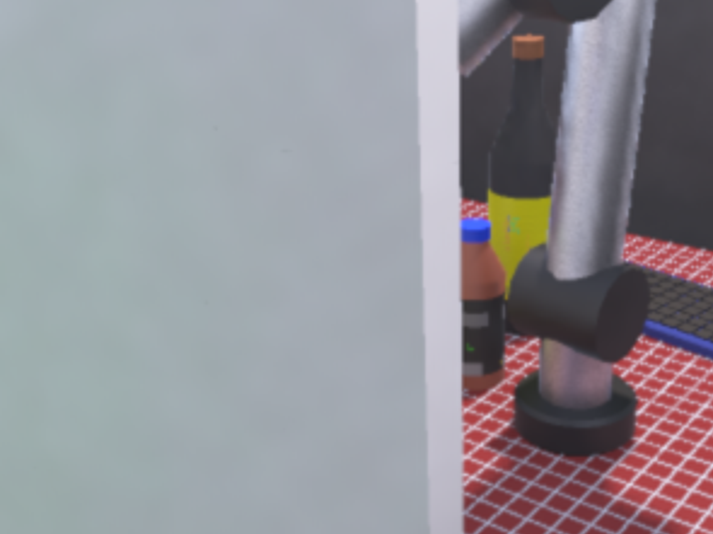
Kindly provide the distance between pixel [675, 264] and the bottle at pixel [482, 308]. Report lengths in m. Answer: 0.394 metres
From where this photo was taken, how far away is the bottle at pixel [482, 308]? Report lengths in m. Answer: 0.925 metres
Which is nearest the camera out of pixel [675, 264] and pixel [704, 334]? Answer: pixel [704, 334]
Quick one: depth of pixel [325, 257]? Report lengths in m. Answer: 0.340 metres
